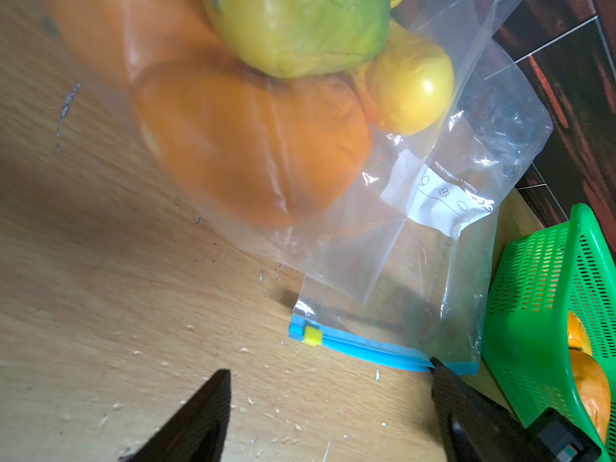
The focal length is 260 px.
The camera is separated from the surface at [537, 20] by 25 centimetres.
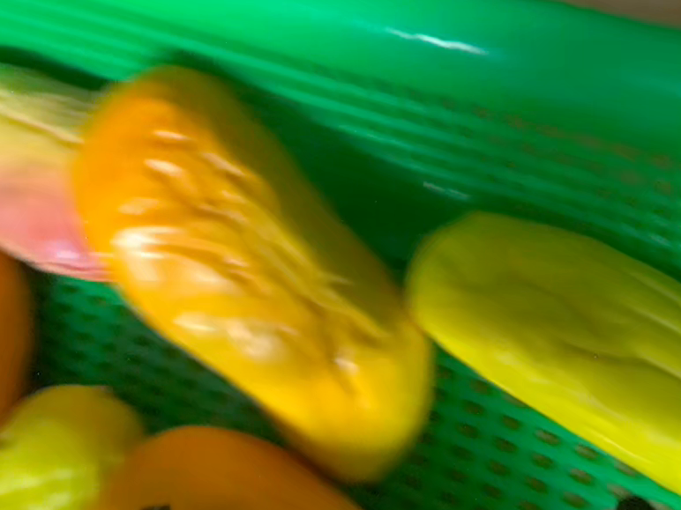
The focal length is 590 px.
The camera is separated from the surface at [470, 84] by 12 centimetres.
